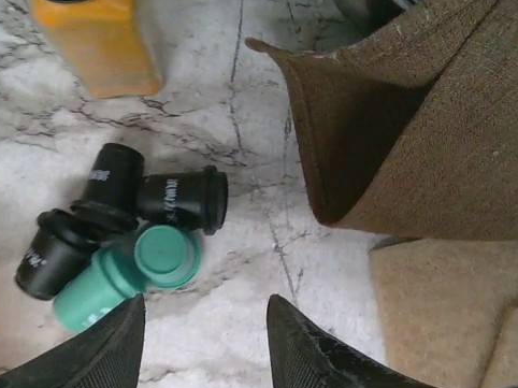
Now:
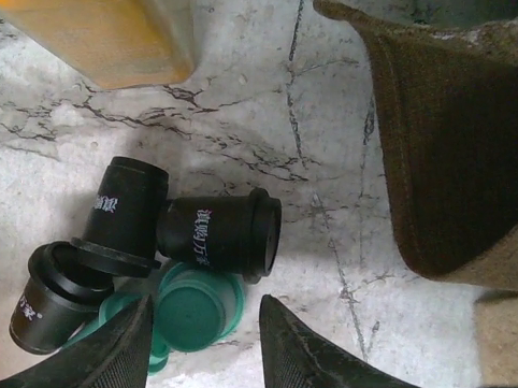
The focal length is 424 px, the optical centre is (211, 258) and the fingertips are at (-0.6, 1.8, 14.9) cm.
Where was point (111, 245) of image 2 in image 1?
[104, 202]
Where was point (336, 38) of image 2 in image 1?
[263, 67]
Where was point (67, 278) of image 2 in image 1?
[69, 229]
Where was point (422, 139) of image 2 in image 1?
[324, 135]
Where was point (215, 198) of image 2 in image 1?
[180, 173]
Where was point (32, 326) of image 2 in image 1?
[37, 273]
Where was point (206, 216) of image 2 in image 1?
[175, 183]
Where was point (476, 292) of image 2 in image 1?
[369, 244]
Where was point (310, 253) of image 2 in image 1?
[250, 218]
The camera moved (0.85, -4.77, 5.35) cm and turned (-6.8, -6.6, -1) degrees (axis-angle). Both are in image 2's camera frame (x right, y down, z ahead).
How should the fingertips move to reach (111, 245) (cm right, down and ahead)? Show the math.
In image 1: (104, 202)
Lens distortion: small
Corrected for the turn = (104, 202) rotated by (6.8, 6.6, 1) degrees = (154, 150)
Disparity in y = 150 - 245 = -95 px
Pixels from centre = 150 - 258 = -108 px
Depth = (focal length * move down - pixels from centre * move ahead) / disparity = (424 * (-4.77) - (-108) * 5.35) / (-95) = (-2022.48 - (-577.8)) / (-95) = -1444.68 / (-95) = 15.2 cm
Right of the camera = (x - centre x) * depth / focal length = (111 - 211) * 15.2 / 424 = -3.6 cm
Down from the camera = (y - centre y) * depth / focal length = (245 - 258) * 15.2 / 424 = -0.5 cm
Offset = (right, down, depth) - fingertips = (-3.6, -0.5, 15.2) - (-0.6, 1.8, 14.9) = (-3.0, -2.3, 0.3) cm
Between the fingers? no
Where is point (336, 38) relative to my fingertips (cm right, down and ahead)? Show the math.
In image 1: (263, 67)
Lens distortion: small
Corrected for the turn = (263, 67) rotated by (6.8, 6.6, 1) degrees = (323, -1)
Disparity in y = -1 - 38 = -39 px
Pixels from centre = -1 - 258 = -259 px
Depth = (focal length * move down - pixels from centre * move ahead) / disparity = (424 * (-4.77) - (-259) * 5.35) / (-39) = (-2022.48 - (-1385.65)) / (-39) = -636.83 / (-39) = 16.3 cm
Right of the camera = (x - centre x) * depth / focal length = (336 - 211) * 16.3 / 424 = 4.8 cm
Down from the camera = (y - centre y) * depth / focal length = (38 - 258) * 16.3 / 424 = -8.5 cm
Offset = (right, down, depth) - fingertips = (4.8, -8.5, 16.3) - (-0.6, 1.8, 14.9) = (5.4, -10.3, 1.4) cm
Between the fingers? no
